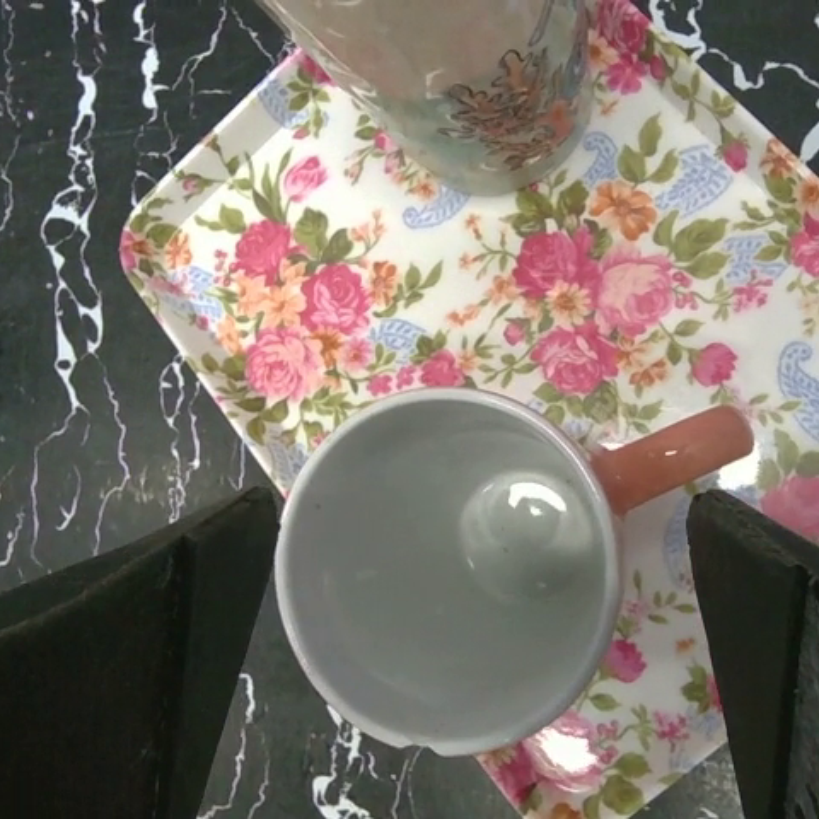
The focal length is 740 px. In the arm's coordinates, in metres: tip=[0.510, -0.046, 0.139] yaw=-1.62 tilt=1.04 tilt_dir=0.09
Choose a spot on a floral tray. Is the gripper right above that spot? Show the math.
Floral tray: pixel (649, 290)
Going straight down, the gripper lands at: (567, 515)
Gap right in the picture ≈ 0.031 m
Gap up in the picture ≈ 0.080 m
Picture right, in the arm's axes = (cos(yaw), sin(yaw)) = (cos(-1.62), sin(-1.62)) = (-0.049, -0.999)
Picture up, in the arm's axes = (-sin(yaw), cos(yaw)) = (0.999, -0.049)
Move = gap right * picture right + gap up * picture up = 0.031 * (-0.049, -0.999) + 0.080 * (0.999, -0.049) = (0.078, -0.035) m
Target = tip + move = (0.510, -0.046) + (0.078, -0.035) = (0.588, -0.081) m
Length of the move = sqrt(0.078^2 + (-0.035)^2) = 0.085 m
Lined up (within 0.02 m)? 0.085 >= 0.02, so no
